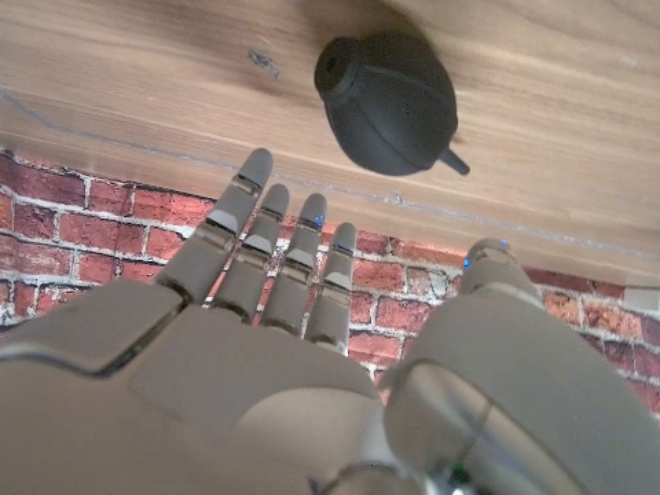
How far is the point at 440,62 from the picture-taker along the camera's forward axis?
0.501ft

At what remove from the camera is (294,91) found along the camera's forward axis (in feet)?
0.633

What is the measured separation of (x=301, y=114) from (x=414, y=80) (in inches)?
4.41

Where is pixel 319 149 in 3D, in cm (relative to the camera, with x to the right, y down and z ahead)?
(-1.1, -8.0, 27.4)

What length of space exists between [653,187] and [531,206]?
91mm

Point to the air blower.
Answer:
[388,102]

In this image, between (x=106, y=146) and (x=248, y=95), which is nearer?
(x=248, y=95)

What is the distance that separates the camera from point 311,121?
226mm

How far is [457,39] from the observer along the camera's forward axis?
5.50 inches

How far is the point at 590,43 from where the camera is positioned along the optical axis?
5.29 inches

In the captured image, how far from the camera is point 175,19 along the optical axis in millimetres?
148

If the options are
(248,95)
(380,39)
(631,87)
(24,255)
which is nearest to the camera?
(380,39)

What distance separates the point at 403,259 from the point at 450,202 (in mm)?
300

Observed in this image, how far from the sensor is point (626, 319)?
743 mm

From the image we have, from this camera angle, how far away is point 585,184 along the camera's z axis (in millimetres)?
263

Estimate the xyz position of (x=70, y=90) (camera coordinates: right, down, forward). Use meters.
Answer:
(-0.215, -0.121, 0.237)

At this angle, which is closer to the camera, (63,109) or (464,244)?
(63,109)

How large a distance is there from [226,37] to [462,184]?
0.236m
